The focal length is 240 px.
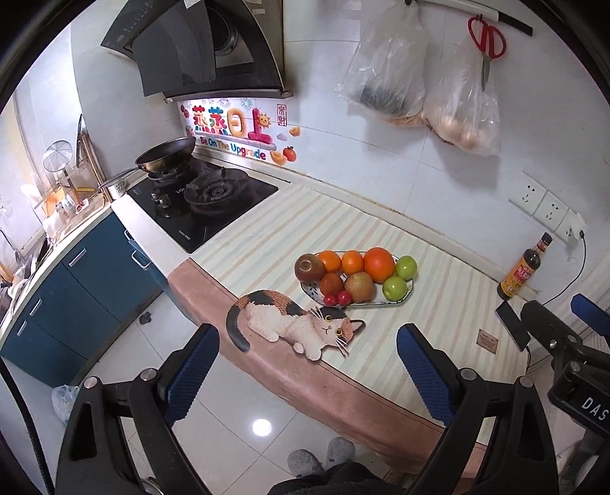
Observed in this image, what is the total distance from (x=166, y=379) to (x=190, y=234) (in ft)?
2.282

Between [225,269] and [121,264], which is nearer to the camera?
[225,269]

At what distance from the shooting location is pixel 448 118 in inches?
13.10

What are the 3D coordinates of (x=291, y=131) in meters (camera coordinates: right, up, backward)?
(-0.054, 0.436, -0.713)

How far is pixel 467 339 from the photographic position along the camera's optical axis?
45.0 cm

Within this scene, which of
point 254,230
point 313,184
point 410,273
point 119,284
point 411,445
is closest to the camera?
point 411,445

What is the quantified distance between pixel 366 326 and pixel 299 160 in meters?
0.602

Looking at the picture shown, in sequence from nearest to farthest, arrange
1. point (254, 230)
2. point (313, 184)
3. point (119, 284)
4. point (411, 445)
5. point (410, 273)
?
point (411, 445) < point (410, 273) < point (254, 230) < point (313, 184) < point (119, 284)

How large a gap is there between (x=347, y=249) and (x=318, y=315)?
216 mm

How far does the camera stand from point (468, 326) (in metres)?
0.473

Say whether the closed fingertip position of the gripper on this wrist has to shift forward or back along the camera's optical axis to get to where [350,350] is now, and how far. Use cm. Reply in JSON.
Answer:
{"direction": "forward", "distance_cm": 32.3}

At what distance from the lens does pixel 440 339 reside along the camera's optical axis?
1.503ft

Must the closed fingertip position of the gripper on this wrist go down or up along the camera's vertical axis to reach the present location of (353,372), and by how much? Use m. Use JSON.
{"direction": "down", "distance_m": 0.193}

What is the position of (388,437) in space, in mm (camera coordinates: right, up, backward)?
(154, -338, -327)

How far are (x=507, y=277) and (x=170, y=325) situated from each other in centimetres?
168.6

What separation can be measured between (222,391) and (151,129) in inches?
57.46

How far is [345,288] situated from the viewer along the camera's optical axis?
50.0 centimetres

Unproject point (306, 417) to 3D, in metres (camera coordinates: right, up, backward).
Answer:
(-0.001, -0.788, -0.969)

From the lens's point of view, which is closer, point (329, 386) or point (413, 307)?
point (329, 386)

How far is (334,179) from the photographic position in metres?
0.752

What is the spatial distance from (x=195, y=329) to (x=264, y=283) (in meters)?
0.984

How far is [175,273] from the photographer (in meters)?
0.575

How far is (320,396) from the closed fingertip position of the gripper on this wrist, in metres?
0.345

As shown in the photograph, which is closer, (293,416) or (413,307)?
(413,307)

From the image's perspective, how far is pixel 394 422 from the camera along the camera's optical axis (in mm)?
346

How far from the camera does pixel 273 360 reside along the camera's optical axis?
439 mm

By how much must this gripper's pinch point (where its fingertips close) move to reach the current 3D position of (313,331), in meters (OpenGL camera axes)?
(0.015, -0.120, -0.352)
